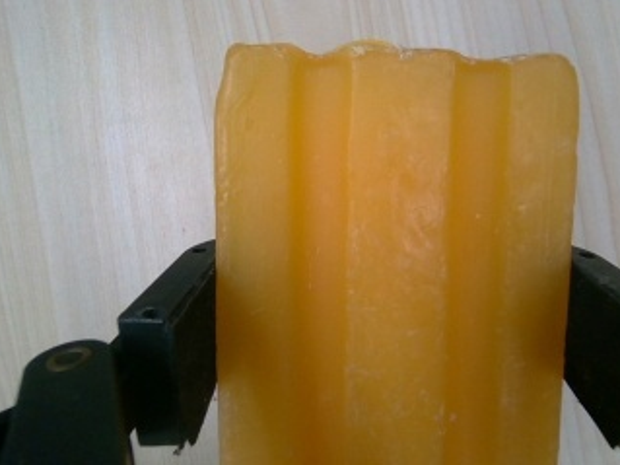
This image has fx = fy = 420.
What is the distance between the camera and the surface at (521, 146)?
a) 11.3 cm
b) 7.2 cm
b

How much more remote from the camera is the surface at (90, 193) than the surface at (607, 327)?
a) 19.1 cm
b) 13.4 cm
b

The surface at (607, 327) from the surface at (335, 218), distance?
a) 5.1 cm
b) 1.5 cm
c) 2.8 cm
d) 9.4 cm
a

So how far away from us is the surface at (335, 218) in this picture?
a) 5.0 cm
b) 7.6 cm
b

